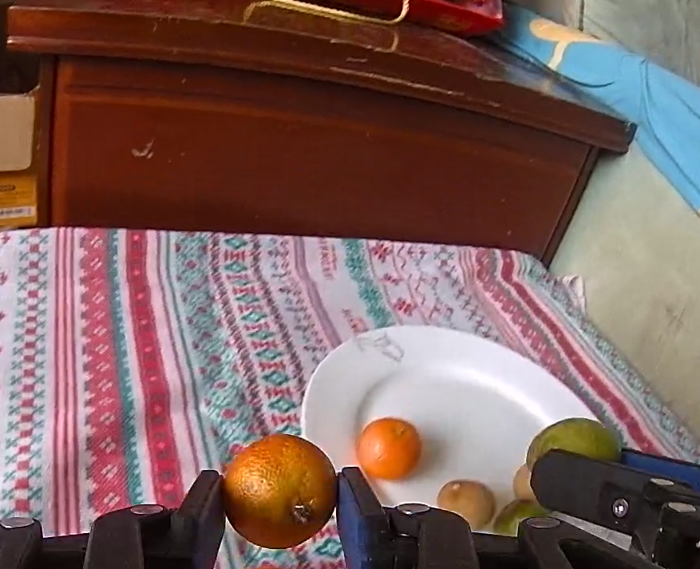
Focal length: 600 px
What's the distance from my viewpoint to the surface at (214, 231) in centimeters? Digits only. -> 43.1
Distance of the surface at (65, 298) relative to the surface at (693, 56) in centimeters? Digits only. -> 85.5
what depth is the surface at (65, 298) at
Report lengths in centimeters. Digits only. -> 33.7
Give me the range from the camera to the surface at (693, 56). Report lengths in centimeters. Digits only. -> 72.2
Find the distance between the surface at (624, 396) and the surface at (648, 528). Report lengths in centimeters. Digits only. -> 30.4
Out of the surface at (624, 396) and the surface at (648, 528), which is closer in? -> surface at (648, 528)
